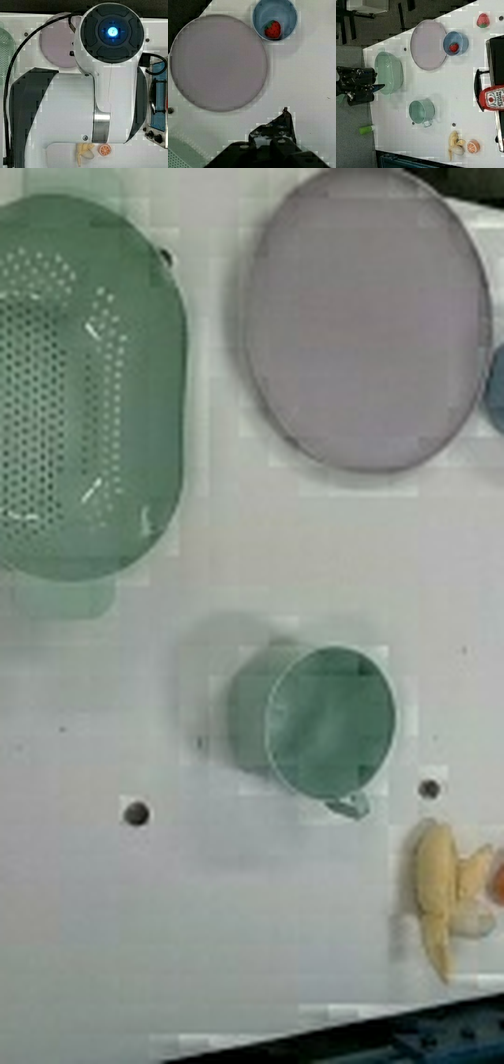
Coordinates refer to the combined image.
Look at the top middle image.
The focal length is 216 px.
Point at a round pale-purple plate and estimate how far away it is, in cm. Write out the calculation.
Pixel: (218, 63)
Edge pixels: (170, 63), (267, 63)
Span in the image = 267 - 170 = 97 px
Real span: about 23.1 cm
Depth = focal length * real span / span in the image = 216 * 23.1 / 97 = 51.4 cm
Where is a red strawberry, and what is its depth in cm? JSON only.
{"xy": [273, 31], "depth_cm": 52.7}
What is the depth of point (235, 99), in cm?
54.2
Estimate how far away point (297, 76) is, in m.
0.556
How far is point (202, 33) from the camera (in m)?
0.522
